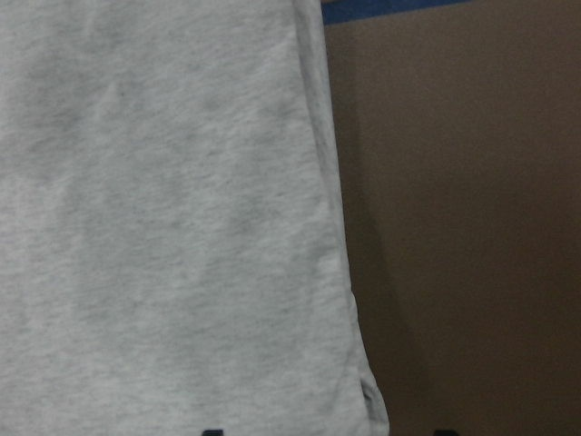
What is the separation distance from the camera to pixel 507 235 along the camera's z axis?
0.177 metres

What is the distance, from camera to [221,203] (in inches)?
7.06

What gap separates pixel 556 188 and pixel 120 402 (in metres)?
0.208

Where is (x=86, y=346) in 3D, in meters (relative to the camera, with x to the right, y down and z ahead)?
(-0.091, 0.057, 0.186)

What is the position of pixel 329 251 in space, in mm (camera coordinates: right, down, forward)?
(16, 14, 172)

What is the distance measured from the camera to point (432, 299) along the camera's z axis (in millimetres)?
179

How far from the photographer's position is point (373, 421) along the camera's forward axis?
170mm

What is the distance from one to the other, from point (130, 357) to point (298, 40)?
0.503 feet

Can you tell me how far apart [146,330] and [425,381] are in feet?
0.398

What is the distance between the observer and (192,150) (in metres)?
0.182

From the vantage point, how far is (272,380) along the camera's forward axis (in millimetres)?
175

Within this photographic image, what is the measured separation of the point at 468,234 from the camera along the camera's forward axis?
0.178 metres

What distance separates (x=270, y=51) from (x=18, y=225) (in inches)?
5.46

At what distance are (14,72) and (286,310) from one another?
0.166 metres

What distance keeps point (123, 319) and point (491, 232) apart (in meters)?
0.163

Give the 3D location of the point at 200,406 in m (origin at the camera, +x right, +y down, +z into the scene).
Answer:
(-0.039, 0.081, 0.179)

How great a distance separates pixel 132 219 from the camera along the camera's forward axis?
18.6 centimetres

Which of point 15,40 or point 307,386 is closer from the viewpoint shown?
point 307,386

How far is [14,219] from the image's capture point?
0.192m
